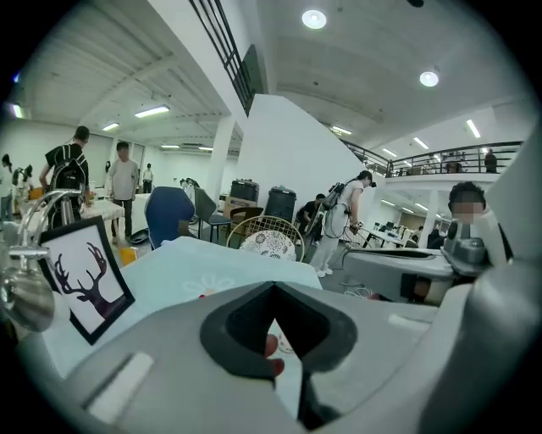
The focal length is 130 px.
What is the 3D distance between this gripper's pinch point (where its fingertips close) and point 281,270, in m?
0.374

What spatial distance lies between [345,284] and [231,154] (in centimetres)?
520.2

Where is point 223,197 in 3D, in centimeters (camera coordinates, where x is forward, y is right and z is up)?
(345.1, -139.3, 57.6)

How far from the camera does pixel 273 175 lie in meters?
2.968

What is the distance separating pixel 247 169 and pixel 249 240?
247.8 centimetres

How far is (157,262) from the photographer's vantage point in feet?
1.037

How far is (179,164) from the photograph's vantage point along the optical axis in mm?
3902

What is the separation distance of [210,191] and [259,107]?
101.34 inches

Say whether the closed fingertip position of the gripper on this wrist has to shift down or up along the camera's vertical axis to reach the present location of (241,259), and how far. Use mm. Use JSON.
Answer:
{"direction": "down", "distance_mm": 106}

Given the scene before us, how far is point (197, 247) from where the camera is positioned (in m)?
0.470

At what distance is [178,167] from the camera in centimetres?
391.9

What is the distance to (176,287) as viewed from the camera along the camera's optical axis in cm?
26.3

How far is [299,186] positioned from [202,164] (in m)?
3.368

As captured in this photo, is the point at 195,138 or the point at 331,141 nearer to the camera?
the point at 331,141

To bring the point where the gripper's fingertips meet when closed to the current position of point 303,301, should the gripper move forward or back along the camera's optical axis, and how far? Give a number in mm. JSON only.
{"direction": "back", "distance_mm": 40}

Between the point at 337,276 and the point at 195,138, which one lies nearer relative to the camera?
the point at 337,276

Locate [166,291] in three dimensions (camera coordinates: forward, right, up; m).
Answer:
(0.240, -0.265, -0.182)

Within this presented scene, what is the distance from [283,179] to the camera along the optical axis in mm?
2973

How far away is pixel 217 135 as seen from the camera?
7.028 feet

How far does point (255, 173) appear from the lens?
2982 millimetres

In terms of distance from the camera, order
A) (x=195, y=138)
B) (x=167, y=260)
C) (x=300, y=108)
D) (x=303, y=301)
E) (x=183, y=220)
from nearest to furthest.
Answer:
(x=303, y=301) < (x=167, y=260) < (x=183, y=220) < (x=300, y=108) < (x=195, y=138)

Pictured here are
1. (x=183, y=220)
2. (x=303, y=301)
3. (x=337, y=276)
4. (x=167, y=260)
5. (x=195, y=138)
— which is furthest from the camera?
(x=195, y=138)

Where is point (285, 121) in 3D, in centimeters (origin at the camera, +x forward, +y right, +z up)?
(274.3, 33.0, 241.6)

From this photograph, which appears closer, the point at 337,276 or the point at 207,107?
the point at 337,276

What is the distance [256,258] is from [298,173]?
9.299 ft

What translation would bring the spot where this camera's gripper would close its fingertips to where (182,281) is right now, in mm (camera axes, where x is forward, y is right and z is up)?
(178, -255, -121)

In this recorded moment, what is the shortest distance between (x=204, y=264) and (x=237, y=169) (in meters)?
3.032
